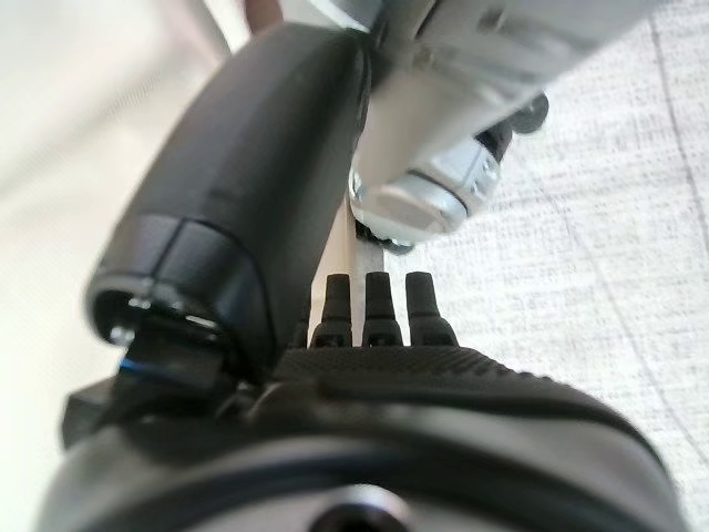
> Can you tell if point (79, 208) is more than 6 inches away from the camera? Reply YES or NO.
YES
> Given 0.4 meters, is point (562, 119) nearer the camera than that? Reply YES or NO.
NO
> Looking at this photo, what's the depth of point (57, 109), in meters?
0.265 meters
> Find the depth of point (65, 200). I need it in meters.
0.264 meters
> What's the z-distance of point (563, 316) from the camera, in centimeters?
56.6 centimeters
